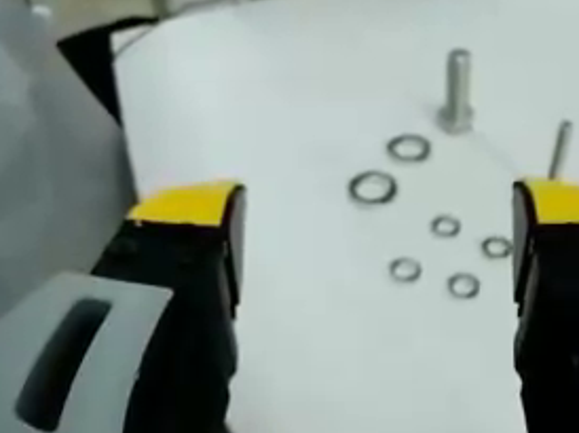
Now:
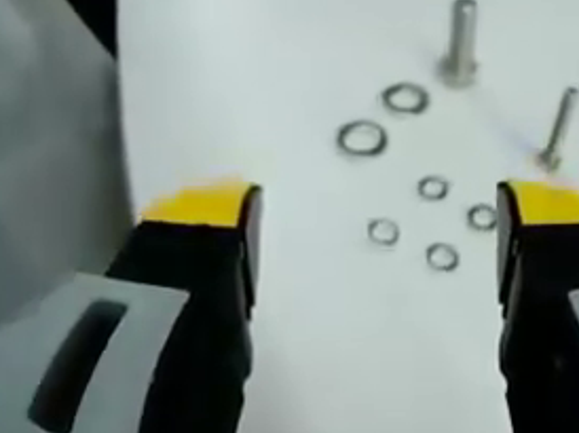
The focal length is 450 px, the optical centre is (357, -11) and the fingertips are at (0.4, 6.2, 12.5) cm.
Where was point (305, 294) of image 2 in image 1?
[329, 331]
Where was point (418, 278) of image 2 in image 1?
[438, 308]
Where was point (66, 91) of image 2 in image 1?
[72, 159]
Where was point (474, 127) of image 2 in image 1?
[476, 169]
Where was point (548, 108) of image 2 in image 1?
[545, 142]
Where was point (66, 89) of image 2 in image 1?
[72, 157]
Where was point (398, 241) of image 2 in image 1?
[418, 277]
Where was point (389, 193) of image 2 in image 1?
[404, 234]
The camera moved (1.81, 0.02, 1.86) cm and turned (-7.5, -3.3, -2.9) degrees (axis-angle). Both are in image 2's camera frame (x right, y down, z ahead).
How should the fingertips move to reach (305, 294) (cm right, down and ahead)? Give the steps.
Same point in image 1: (329, 331)
Lens distortion: too large to triangulate
Depth by eye ≈ 17.8 cm
Right of the camera ≈ -2.5 cm
Down from the camera ≈ 14.6 cm
Offset = (right, down, depth) - fingertips = (-2.5, 14.6, 17.8) - (0.4, 6.2, 12.5) = (-2.9, 8.4, 5.3) cm
Would the fingertips close on that exact spot? no
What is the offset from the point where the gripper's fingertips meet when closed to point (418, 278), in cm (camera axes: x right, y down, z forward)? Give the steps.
Same point in image 1: (438, 308)
Lens distortion: too large to triangulate
Depth by eye ≈ 18.5 cm
Right of the camera ≈ 3.0 cm
Down from the camera ≈ 14.1 cm
Offset = (right, down, depth) - fingertips = (3.0, 14.1, 18.5) - (0.4, 6.2, 12.5) = (2.6, 7.9, 6.0) cm
Would the fingertips close on that exact spot? no
